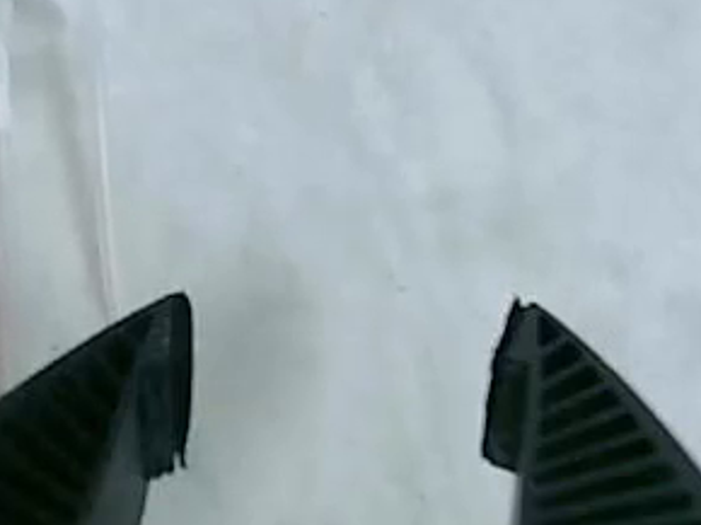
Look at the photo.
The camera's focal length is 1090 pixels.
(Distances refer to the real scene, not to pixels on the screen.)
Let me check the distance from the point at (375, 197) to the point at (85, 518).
0.087 meters
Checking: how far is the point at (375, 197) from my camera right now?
0.174 meters
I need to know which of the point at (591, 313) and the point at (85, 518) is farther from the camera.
the point at (591, 313)
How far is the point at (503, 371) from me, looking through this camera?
0.128 meters
